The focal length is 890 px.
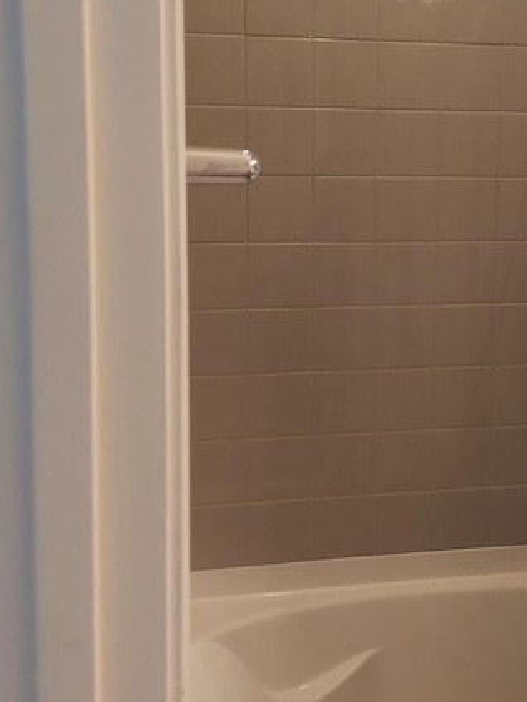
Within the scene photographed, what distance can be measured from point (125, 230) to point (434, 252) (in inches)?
53.4

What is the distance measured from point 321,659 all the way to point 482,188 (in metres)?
0.94

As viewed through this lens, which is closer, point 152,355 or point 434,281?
point 152,355

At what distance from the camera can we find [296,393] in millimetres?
1734

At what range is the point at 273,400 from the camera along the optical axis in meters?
1.73

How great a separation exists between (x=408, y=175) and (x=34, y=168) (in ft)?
4.45

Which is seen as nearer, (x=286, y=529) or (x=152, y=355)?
(x=152, y=355)

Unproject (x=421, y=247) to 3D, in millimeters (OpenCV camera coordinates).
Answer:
(310, -204, 1717)

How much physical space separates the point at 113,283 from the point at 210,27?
1.28 meters

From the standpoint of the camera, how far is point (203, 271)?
1.68 metres

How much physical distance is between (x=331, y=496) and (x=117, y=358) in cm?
138

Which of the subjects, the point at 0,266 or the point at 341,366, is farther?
the point at 341,366

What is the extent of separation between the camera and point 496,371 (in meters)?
1.78

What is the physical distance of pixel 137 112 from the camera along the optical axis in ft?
1.39

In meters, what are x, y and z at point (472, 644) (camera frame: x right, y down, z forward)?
(0.40, 0.55, 1.69)

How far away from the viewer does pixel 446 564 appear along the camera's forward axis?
1.77 meters

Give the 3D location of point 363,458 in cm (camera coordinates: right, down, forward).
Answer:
(20, 21, 177)

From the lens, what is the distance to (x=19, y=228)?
0.42 meters

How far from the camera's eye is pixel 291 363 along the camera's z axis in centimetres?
173

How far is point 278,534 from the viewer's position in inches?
69.7

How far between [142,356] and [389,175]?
1320 mm
